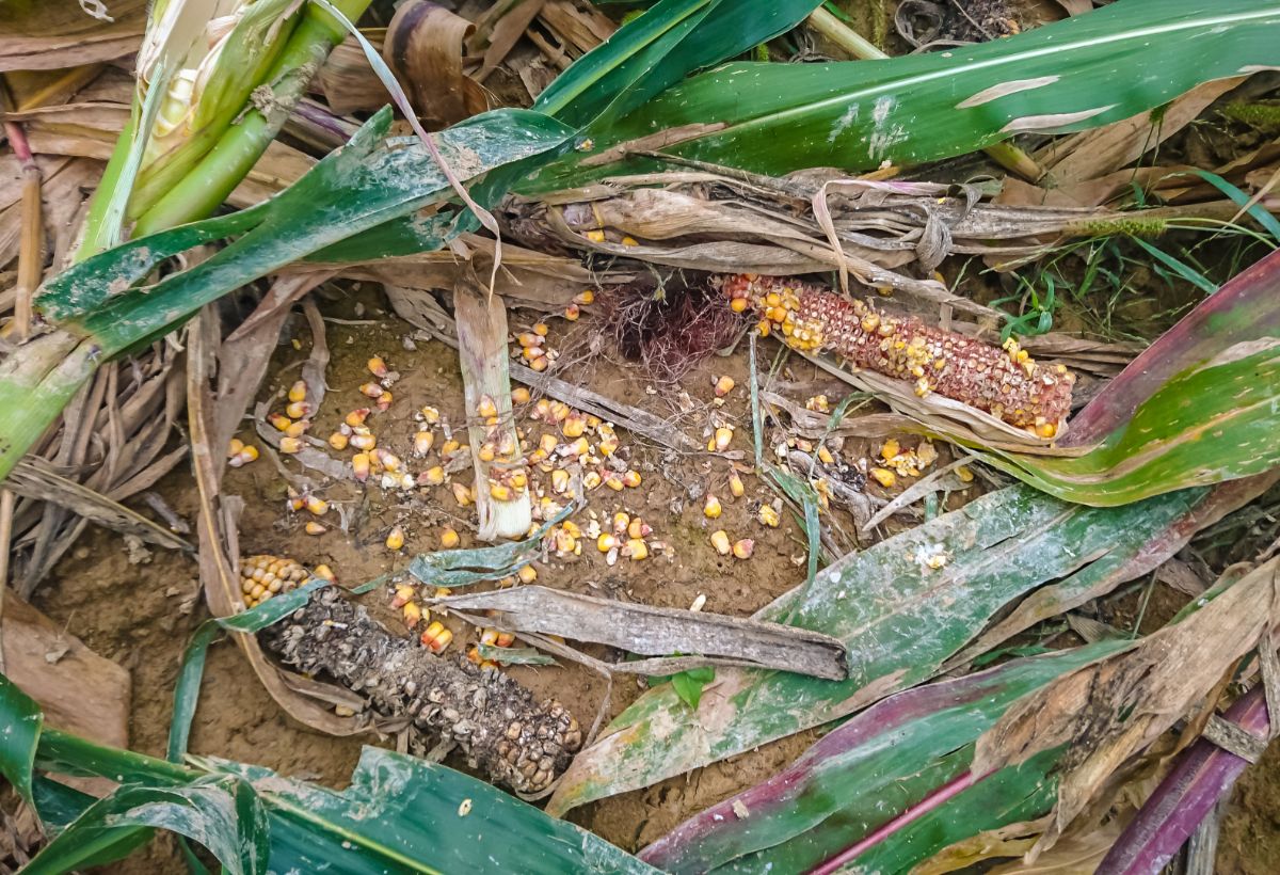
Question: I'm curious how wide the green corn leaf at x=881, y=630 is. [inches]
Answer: about 2.5 in

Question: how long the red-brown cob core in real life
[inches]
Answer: about 6.7 in

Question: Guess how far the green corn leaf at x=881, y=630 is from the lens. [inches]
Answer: about 15.2 in

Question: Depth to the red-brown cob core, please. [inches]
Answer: about 15.5 in

